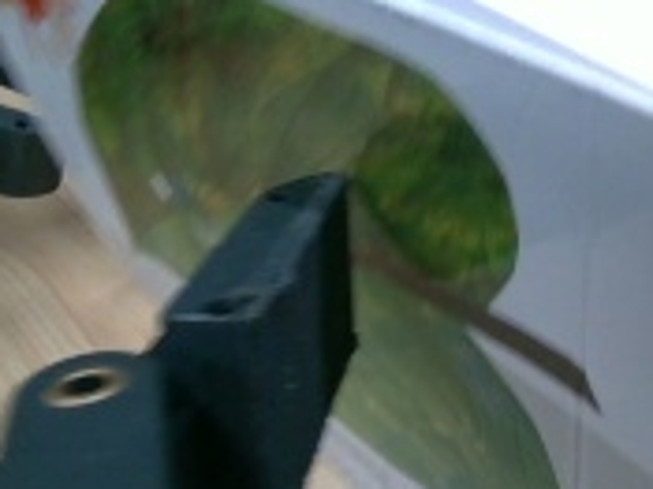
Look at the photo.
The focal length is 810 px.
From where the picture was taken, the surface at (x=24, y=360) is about 238 mm away.
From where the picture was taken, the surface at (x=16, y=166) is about 228 mm away.
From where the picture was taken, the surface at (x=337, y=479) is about 191 mm away.
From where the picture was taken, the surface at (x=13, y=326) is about 249 mm away.
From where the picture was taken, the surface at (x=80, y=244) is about 274 mm away.
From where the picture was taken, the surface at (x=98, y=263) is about 265 mm away.
